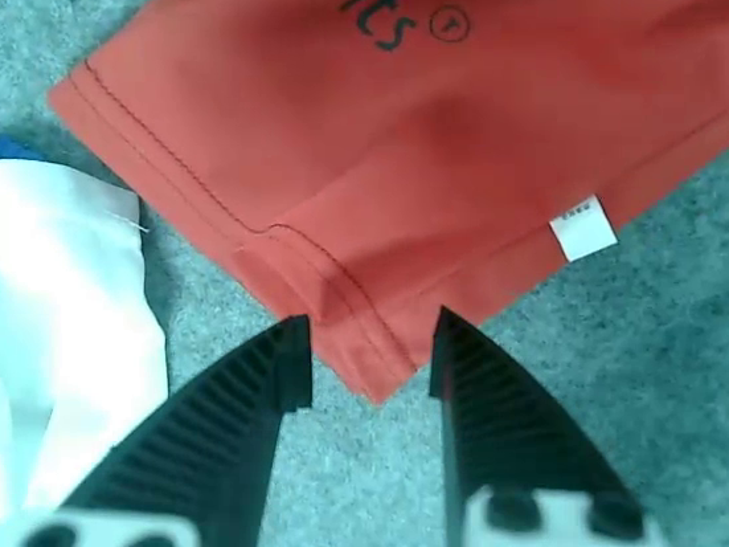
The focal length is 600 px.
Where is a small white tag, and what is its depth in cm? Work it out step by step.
Location: (581, 229)
Opposite edges: (559, 242), (606, 218)
Span in the image = √((606 − 559)² + (242 − 218)²) = 53 px
Actual span ≈ 1.6 cm
Distance from the camera = focal length × actual span / span in the image = 600 × 1.6 / 53 = 18.1 cm
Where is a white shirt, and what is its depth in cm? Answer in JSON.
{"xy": [28, 335], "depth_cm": 19.1}
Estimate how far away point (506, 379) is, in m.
0.106
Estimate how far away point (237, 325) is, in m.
0.210
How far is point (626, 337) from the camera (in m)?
0.200
